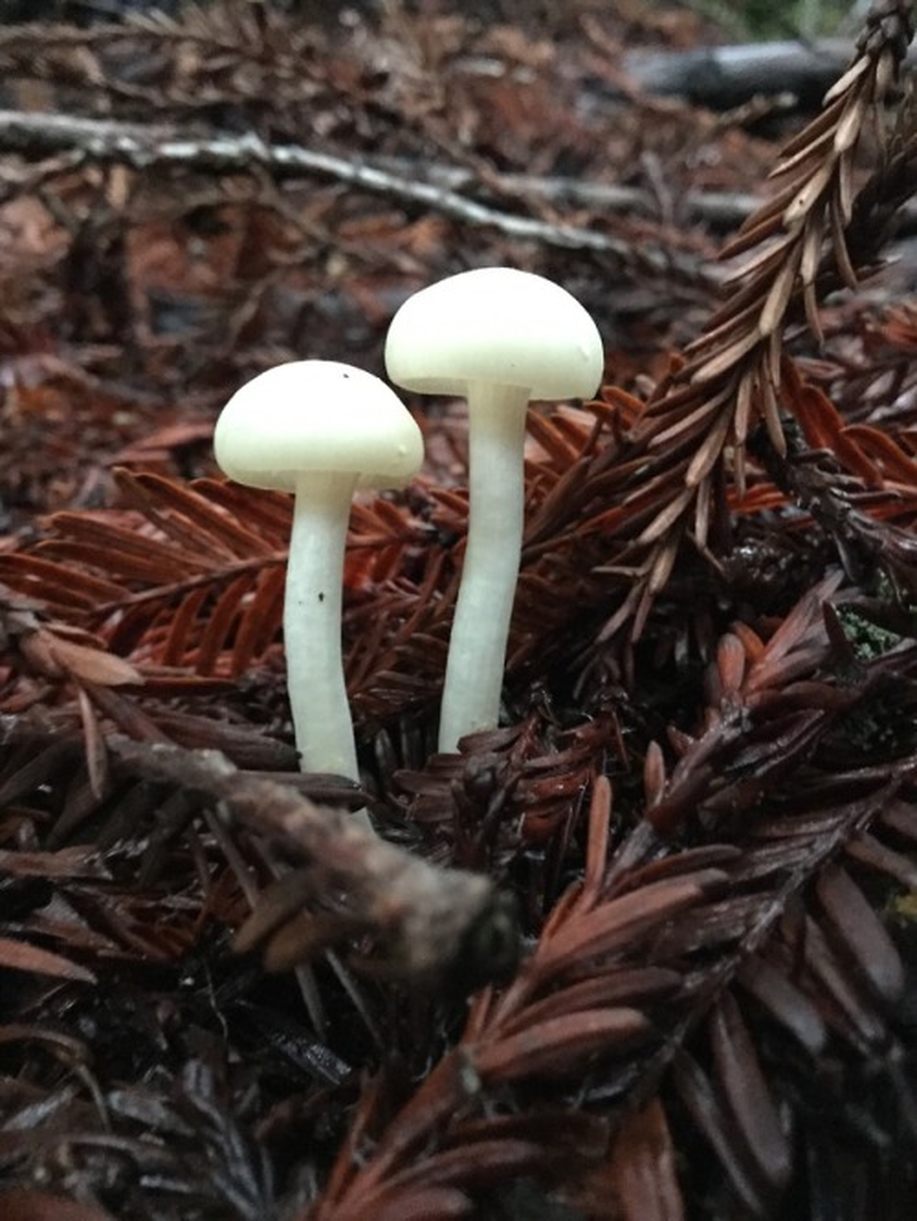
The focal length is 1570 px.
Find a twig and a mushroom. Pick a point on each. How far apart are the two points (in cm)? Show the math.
Twig: at (349, 869), depth ~ 13.0 cm
Mushroom: at (499, 385), depth ~ 19.2 cm
Difference across the image ~ 5.1 cm
Depth difference = 19.2 - 13.0 = 6.2 cm
Distance = sqrt(difference across the image**2 + depth difference**2) = sqrt(5.1**2 + 6.2**2) = 8.0 cm
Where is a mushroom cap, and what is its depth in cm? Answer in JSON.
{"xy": [496, 336], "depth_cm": 17.9}
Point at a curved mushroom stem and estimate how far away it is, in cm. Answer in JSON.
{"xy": [486, 563], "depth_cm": 19.2}
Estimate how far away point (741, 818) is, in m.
0.161
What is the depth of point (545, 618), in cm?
20.5
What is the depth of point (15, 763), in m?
0.172
